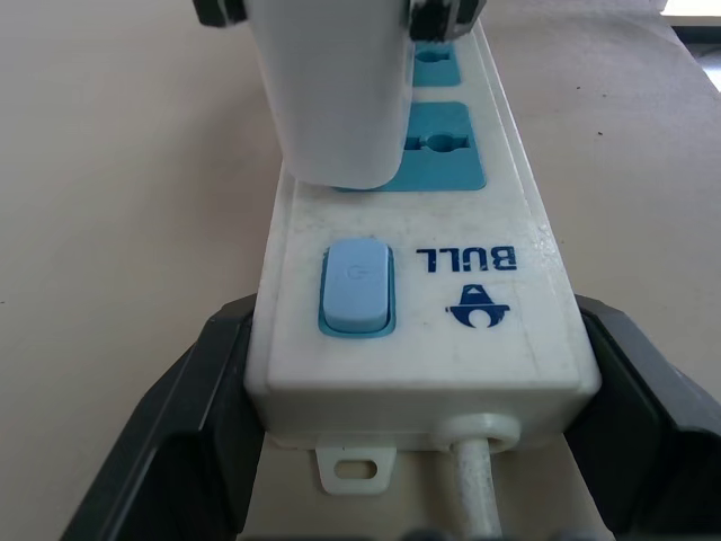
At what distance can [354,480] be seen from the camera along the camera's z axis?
0.09 m

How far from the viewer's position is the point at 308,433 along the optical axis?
0.08m

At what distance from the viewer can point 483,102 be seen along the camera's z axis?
115 millimetres

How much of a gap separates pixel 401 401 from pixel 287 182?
2.17 inches

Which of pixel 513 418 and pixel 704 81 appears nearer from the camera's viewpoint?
pixel 513 418

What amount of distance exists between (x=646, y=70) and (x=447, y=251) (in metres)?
0.16

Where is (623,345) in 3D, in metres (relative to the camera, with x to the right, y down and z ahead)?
(0.042, 0.012, 0.071)

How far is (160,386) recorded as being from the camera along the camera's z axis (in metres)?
0.07

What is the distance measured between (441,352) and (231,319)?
37 mm

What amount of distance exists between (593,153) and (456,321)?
0.371ft

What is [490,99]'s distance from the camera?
0.382 feet

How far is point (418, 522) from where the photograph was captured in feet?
0.29

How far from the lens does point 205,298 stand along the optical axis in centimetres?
11.4

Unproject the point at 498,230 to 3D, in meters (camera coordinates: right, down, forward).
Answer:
(0.027, -0.008, 0.088)

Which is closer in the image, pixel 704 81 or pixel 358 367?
pixel 358 367

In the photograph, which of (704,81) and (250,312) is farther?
(704,81)

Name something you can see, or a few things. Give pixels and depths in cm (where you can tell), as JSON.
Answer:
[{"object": "long white plastic power strip", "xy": [451, 327], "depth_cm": 7.5}, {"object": "charger", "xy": [332, 91], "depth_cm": 7.0}, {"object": "thin white cord", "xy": [479, 486]}, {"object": "pale blue end switch", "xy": [357, 287], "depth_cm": 7.6}]

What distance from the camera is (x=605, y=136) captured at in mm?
159
